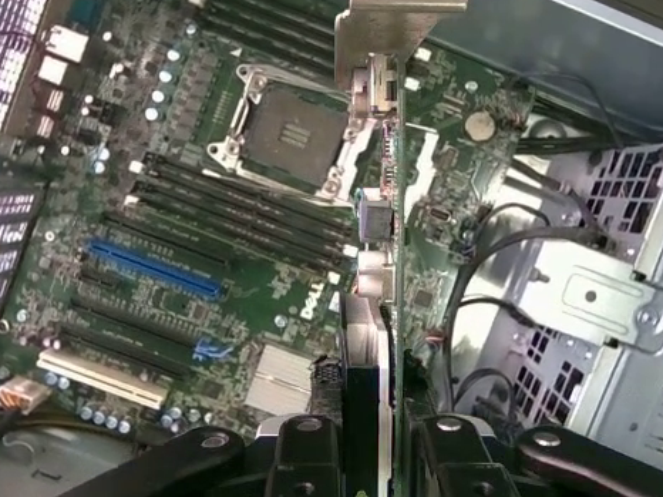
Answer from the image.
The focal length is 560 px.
<question>The chip @ (293, 138) is where the motherboard @ (179, 114) has to end up. Which way does it move, left or right?</question>
<answer>right</answer>
<question>Is the chip @ (293, 138) narrower than a width of 40 mm? True or false?</question>
<answer>false</answer>
